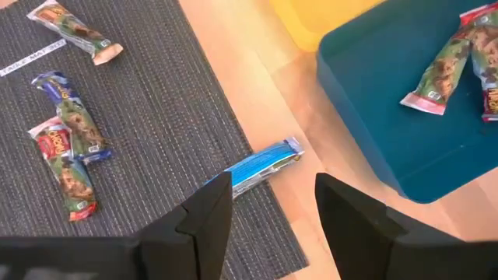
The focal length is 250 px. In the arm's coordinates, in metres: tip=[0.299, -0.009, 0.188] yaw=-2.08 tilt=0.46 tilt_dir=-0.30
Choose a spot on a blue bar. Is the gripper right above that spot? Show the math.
Blue bar: at (257, 168)
Going straight down, the gripper lands at: (276, 170)
Error right in the picture: about -0.021 m
Error up in the picture: about 0.002 m
Picture right, in the arm's axes = (cos(yaw), sin(yaw)) = (cos(-2.08), sin(-2.08)) = (-0.487, -0.873)
Picture up, in the arm's axes = (-sin(yaw), cos(yaw)) = (0.873, -0.487)
Move = error right * picture right + error up * picture up = -0.021 * (-0.487, -0.873) + 0.002 * (0.873, -0.487) = (0.012, 0.017) m
New position = tip + move = (0.299, -0.009) + (0.012, 0.017) = (0.311, 0.008) m
Distance to move = sqrt(0.012^2 + 0.017^2) = 0.021 m
Lined up (within 0.02 m)? 0.021 >= 0.02, so no
